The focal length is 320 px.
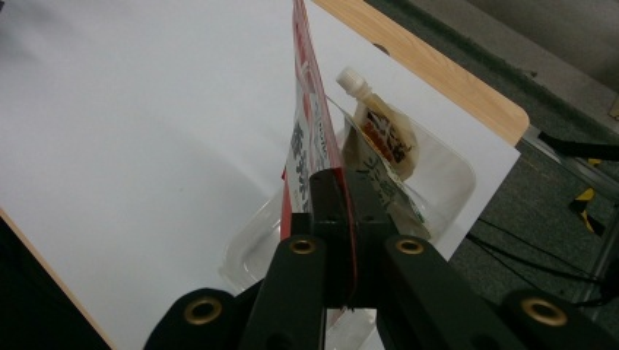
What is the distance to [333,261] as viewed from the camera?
81 mm

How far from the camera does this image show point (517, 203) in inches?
44.05

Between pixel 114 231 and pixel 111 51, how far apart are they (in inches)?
10.21

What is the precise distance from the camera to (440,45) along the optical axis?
1.341 m

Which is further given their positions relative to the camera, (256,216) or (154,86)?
(154,86)

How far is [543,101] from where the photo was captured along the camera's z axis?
4.183 ft

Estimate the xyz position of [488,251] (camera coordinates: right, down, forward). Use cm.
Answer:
(59.5, 25.6, 104.7)

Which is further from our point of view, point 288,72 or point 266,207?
point 288,72

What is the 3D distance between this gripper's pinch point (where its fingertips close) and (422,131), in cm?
24.7

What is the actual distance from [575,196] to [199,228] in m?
1.354

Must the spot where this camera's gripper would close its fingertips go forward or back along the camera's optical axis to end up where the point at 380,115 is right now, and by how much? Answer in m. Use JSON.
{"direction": "forward", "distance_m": 0.171}

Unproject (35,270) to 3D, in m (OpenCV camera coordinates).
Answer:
(-0.302, 0.106, 0.349)

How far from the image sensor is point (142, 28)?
459 millimetres

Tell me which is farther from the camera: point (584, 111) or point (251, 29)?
point (584, 111)

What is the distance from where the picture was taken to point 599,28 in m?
1.467

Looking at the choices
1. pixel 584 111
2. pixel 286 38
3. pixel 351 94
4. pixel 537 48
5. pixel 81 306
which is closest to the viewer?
pixel 351 94

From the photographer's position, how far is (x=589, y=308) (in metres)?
0.973

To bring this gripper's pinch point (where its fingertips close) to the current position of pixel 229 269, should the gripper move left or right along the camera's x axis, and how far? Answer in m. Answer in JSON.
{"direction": "left", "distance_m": 0.090}

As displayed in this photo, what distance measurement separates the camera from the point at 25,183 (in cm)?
35.7

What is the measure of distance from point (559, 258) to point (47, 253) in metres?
1.353

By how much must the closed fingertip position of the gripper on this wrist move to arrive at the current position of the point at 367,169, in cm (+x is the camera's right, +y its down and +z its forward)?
(4.4, -1.1, 17.4)

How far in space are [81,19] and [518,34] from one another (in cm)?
163.8

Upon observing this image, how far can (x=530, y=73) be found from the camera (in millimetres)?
1324

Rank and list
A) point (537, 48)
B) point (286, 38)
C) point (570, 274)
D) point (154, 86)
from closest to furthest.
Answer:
point (154, 86) → point (286, 38) → point (570, 274) → point (537, 48)

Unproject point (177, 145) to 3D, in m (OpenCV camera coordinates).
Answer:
(-0.163, -0.037, 0.391)

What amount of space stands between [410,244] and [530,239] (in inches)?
49.57

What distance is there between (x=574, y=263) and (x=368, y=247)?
1.346m
